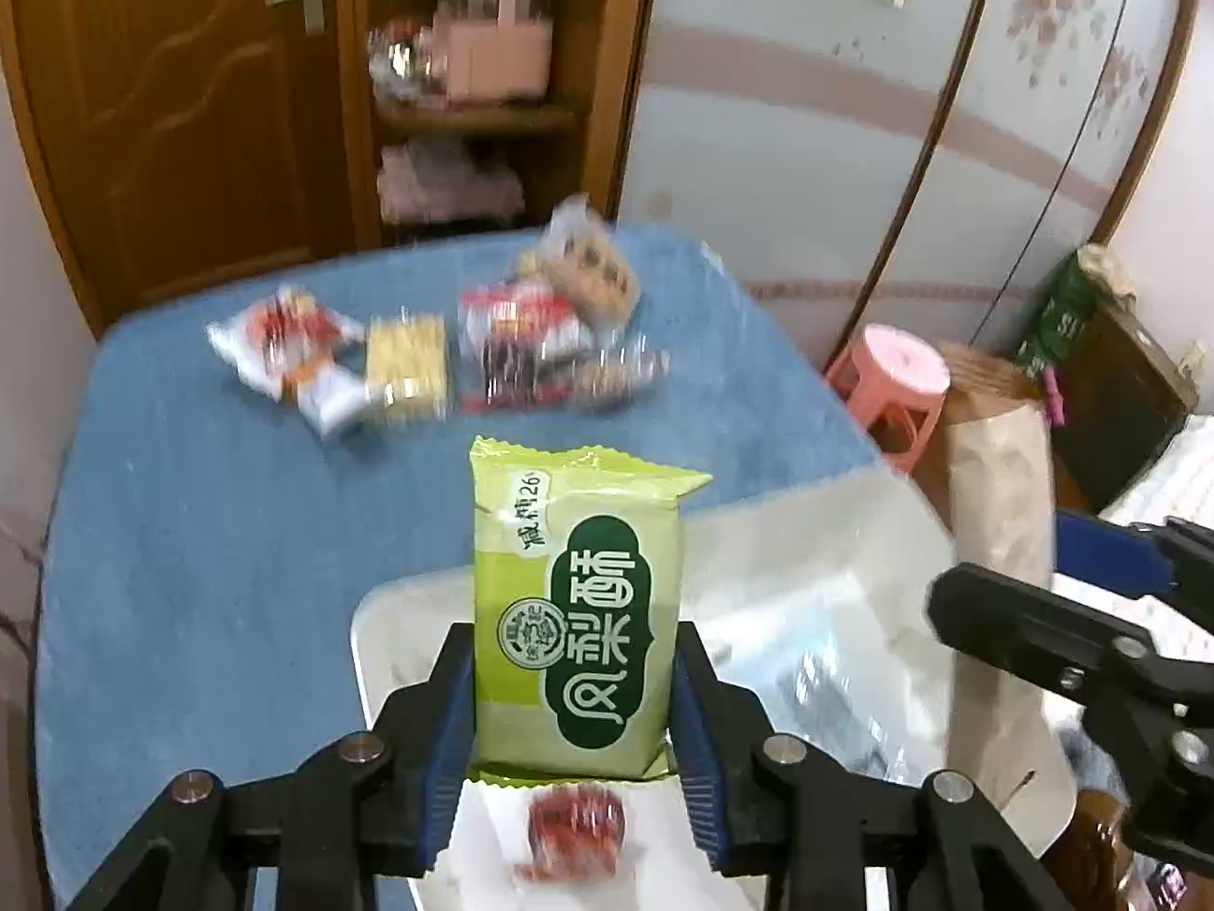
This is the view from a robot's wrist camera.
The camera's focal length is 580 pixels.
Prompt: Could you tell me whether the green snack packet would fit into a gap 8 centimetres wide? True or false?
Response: true

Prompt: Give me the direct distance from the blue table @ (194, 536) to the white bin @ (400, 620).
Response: 18.7 centimetres

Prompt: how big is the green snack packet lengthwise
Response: 6.6 centimetres

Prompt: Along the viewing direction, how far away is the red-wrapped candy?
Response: 23.6 centimetres

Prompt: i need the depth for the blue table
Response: 33.6 centimetres

